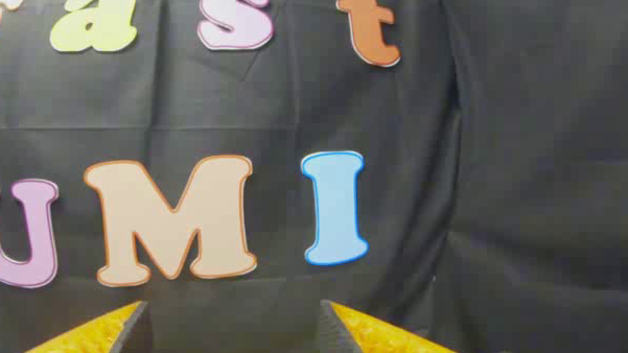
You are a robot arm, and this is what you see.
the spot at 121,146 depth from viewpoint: 644 millimeters.
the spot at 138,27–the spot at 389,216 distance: 854 millimeters.
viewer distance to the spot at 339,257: 840 millimeters.
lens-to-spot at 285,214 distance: 790 millimeters.
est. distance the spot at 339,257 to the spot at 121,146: 596 millimeters.
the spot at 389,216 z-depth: 910 millimeters.
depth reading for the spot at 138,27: 680 millimeters.
